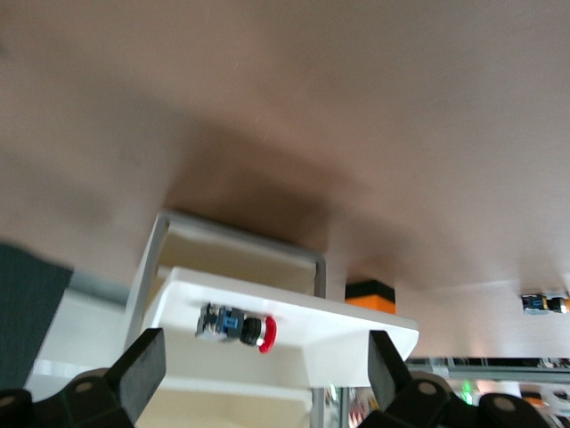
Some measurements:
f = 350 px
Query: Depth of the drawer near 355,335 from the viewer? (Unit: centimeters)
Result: 44.0
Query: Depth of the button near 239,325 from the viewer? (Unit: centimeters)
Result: 38.7
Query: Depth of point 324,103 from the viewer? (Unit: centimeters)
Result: 30.2
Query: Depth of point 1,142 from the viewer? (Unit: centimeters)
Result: 40.6
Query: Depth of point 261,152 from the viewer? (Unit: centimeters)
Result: 37.0
